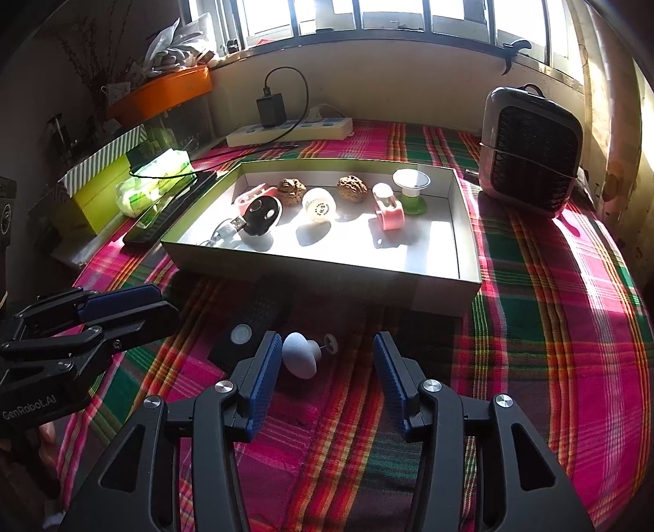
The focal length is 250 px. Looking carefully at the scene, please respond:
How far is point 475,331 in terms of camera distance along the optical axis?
13.8cm

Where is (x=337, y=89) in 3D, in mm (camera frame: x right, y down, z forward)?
(27, -397, 433)

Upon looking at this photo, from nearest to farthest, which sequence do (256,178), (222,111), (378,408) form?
(378,408) → (256,178) → (222,111)

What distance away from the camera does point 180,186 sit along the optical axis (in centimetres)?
34.4

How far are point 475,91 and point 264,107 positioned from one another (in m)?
0.427

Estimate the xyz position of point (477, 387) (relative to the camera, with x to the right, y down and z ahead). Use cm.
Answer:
(8.8, 6.5, 11.5)

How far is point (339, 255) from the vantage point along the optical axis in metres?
0.196

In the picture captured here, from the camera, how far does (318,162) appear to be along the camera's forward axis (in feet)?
0.812

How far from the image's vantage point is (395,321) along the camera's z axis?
152 millimetres

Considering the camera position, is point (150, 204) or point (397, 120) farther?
point (397, 120)

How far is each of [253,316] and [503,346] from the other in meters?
0.159

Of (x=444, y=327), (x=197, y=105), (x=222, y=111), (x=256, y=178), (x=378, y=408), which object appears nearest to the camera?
(x=378, y=408)

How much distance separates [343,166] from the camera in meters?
0.244

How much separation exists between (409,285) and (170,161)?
411 millimetres

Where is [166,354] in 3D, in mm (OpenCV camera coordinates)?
(-118, 59, 153)

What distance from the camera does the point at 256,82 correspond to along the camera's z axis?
45.3 cm

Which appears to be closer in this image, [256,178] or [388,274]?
[388,274]

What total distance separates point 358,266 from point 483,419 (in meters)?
0.100

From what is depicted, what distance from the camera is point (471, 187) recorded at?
25.0 cm

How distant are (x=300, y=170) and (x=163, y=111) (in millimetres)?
399

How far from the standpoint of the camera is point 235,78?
1.474 feet

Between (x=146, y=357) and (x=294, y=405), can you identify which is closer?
(x=294, y=405)

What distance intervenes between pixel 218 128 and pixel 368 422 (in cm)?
71.0
